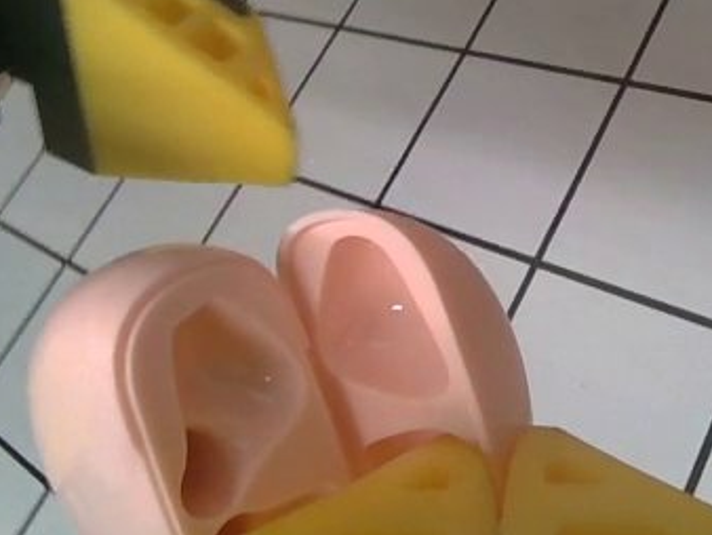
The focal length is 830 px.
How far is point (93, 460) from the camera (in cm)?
7.9
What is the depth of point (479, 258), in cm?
39.1
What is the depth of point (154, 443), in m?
0.075
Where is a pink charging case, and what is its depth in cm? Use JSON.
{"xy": [213, 392], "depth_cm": 8.4}
